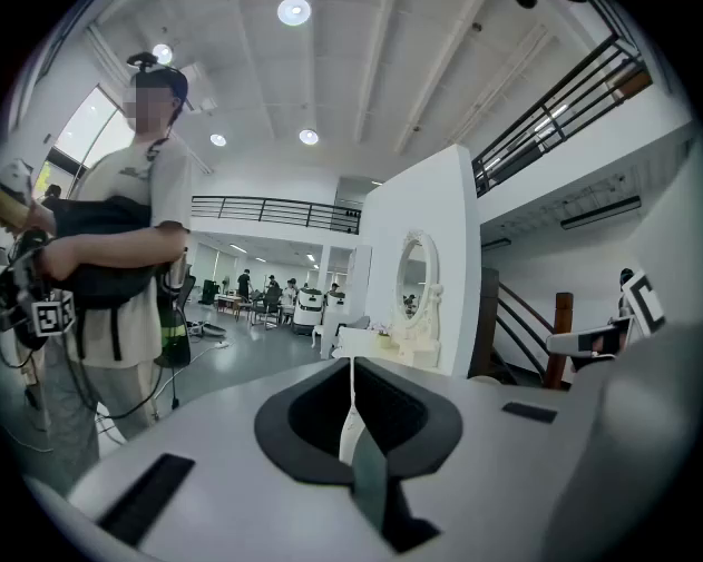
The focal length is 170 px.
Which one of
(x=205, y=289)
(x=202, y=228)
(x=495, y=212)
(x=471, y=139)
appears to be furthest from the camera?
(x=205, y=289)

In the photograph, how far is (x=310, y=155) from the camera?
4592mm

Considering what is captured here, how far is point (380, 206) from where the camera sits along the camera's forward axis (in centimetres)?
259.1

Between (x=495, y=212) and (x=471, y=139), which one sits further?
(x=471, y=139)

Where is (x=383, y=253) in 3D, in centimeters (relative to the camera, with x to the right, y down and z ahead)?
(40.5, -35.0, 207.5)

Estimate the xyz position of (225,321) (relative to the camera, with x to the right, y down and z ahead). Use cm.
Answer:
(-299.9, 96.8, 343.7)

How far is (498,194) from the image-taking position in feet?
6.247

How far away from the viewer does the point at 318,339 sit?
3.093 meters

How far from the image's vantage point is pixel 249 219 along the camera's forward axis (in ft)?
14.270

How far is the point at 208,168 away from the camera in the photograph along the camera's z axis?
4193 millimetres

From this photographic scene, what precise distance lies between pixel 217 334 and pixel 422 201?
3.472 metres

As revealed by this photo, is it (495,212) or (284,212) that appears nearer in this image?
(495,212)

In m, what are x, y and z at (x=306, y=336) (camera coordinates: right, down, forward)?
(-0.972, 1.221, 3.528)

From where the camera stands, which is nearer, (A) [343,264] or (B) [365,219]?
(B) [365,219]

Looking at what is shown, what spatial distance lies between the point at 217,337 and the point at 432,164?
3.665 m

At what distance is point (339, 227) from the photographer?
4.775m

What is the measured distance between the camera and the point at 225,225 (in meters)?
4.227

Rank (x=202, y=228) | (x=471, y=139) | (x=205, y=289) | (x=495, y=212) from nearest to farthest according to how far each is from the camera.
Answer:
(x=495, y=212) → (x=471, y=139) → (x=202, y=228) → (x=205, y=289)

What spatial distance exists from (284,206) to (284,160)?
1798 mm

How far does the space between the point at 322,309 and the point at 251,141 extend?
571.1cm

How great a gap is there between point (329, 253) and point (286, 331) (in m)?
2.310

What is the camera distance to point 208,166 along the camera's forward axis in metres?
4.227

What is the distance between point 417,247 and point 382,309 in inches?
32.13
